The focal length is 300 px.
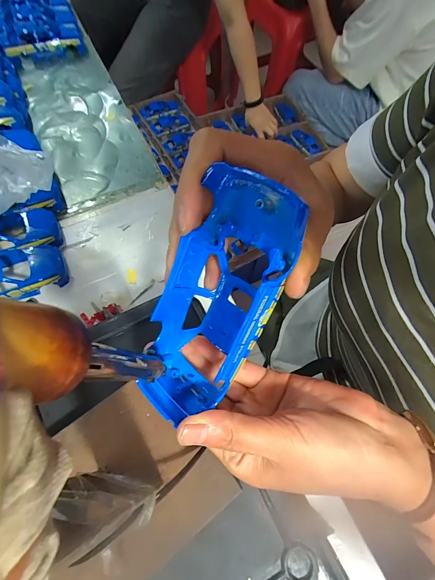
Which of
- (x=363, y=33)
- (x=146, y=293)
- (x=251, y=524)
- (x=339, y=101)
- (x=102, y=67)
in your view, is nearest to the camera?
(x=251, y=524)

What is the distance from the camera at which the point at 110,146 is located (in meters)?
0.450

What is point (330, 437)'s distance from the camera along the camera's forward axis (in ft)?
0.494

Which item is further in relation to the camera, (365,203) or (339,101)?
(339,101)

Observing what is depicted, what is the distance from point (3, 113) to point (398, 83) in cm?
121.3

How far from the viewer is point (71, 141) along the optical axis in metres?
0.445

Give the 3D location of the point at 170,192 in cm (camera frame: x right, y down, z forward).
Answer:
(-6.5, -13.5, 41.8)

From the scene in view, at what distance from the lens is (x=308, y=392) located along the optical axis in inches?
7.42

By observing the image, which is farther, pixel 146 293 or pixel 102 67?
pixel 102 67

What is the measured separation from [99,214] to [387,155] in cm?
33.4

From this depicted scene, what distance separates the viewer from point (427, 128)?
0.236 meters

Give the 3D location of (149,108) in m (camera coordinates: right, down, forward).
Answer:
(-0.235, -0.624, 1.037)

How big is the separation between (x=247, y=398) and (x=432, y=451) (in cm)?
11.2

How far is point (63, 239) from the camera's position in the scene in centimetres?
37.7

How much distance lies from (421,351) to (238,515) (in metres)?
0.172

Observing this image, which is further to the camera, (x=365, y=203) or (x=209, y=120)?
(x=209, y=120)

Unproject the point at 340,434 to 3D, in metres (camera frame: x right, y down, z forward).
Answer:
(0.062, 0.073, 0.152)

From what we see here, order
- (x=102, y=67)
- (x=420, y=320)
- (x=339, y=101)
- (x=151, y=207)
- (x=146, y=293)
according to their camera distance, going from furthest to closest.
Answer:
(x=339, y=101) > (x=102, y=67) > (x=151, y=207) > (x=146, y=293) > (x=420, y=320)

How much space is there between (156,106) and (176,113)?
0.075 metres

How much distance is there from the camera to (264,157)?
14.3 centimetres

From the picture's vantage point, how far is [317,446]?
0.149m

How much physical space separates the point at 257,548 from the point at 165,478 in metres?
0.073

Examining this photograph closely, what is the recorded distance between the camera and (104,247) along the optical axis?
37.8 cm
